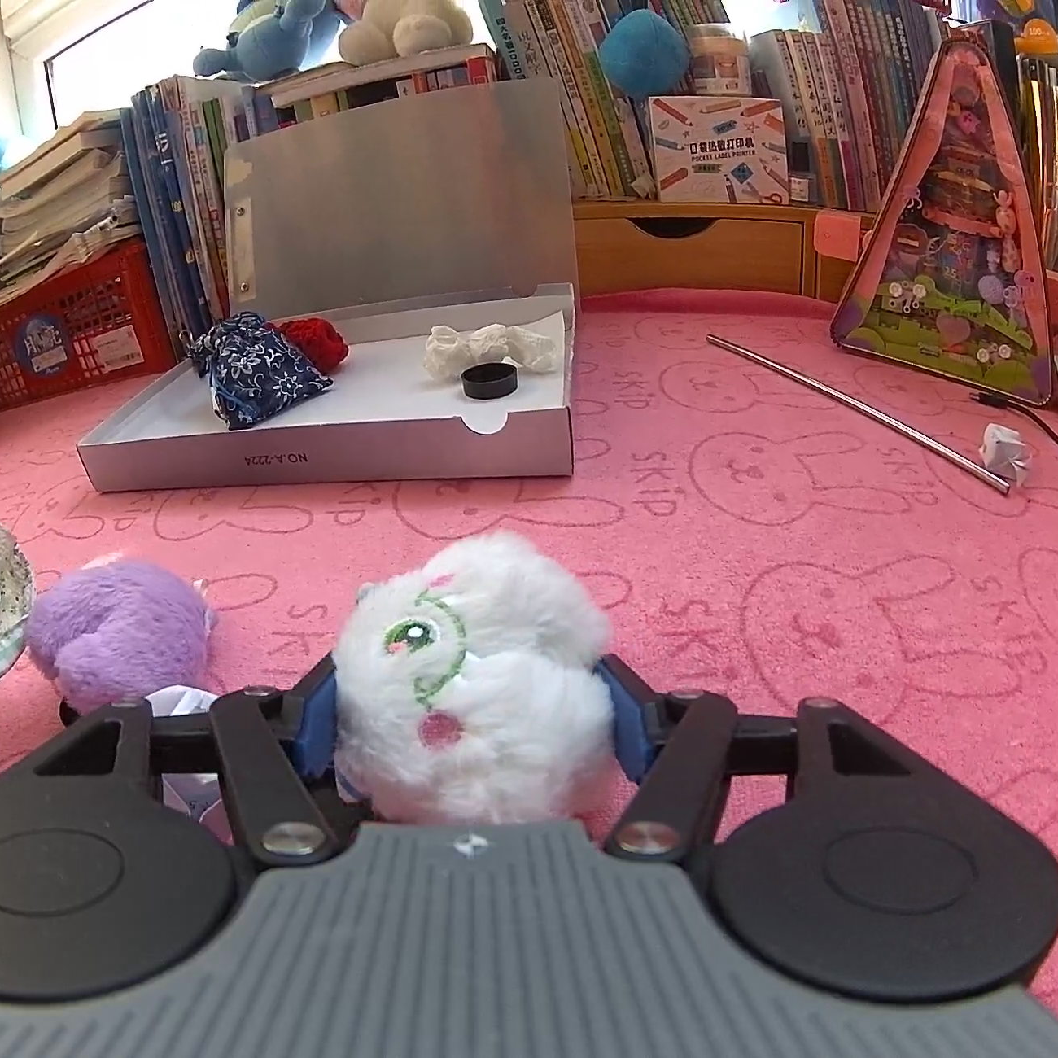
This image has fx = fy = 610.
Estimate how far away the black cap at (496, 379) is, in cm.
36.6
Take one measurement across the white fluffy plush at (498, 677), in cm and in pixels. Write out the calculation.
Real span: about 5.4 cm
Endpoints: (337, 681), (598, 675)
Span in pixels = sqrt((598 - 337)^2 + (681 - 675)^2) = 261 px
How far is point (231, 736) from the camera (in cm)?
7.9
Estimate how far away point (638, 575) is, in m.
0.220
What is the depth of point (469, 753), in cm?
10.6
